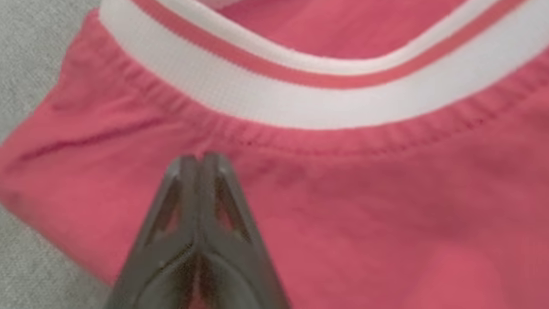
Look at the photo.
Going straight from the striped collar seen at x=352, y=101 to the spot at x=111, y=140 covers 4.8 cm.
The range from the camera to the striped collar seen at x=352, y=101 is 9.8 cm.
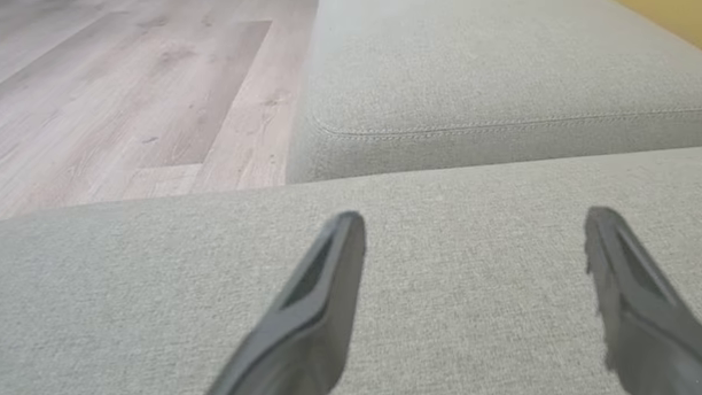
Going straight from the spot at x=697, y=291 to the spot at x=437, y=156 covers 33.5 cm.
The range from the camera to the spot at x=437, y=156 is 56.2 cm.
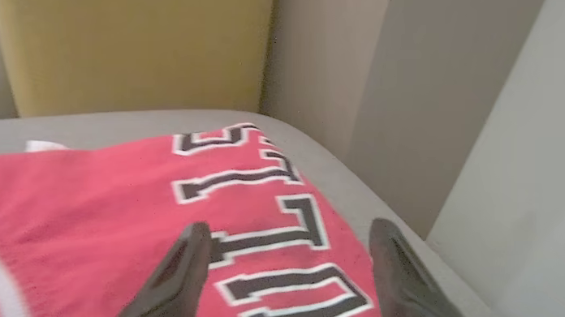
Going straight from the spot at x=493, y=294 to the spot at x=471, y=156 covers 21.1 cm.
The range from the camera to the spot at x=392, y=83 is 45.6 cm.
